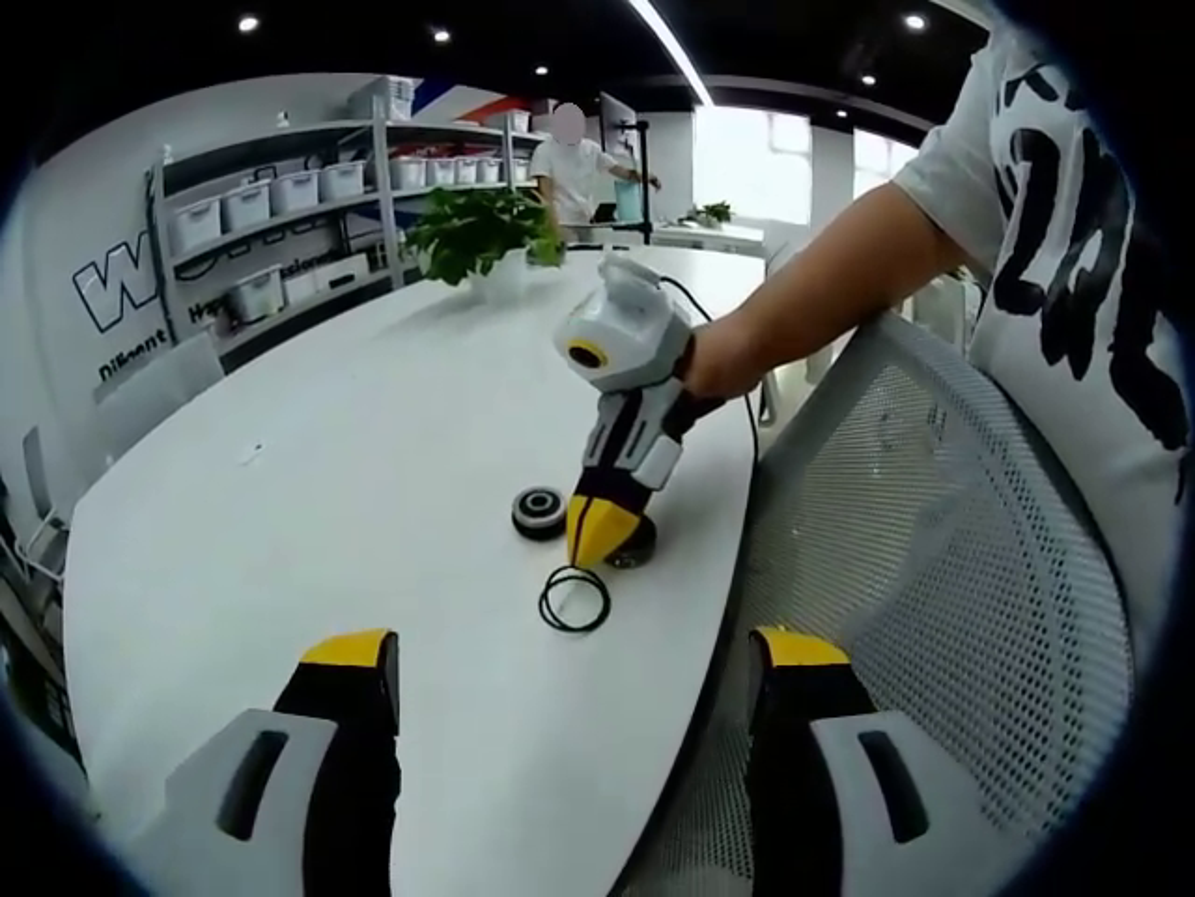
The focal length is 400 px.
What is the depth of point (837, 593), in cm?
20.0
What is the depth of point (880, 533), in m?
0.19
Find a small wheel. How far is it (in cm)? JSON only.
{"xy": [536, 514], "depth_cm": 28.8}
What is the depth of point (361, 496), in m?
0.34
